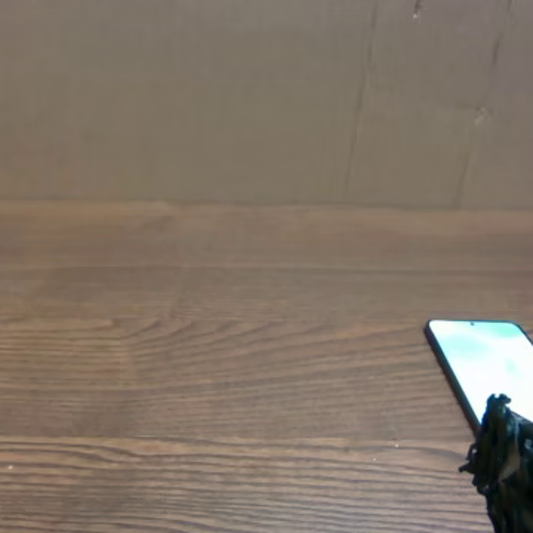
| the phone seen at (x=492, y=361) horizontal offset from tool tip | Right by 8 in. |
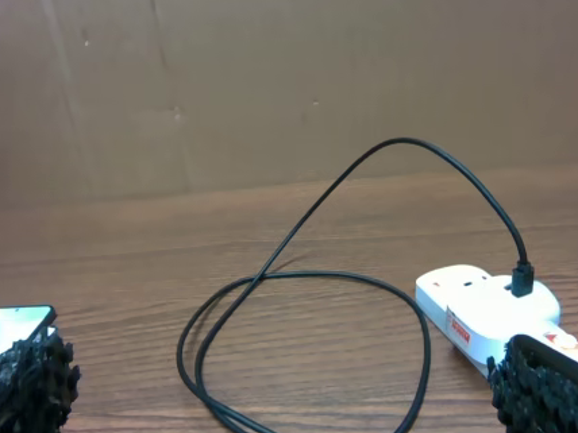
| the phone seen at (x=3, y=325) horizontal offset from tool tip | Left by 10 in. |
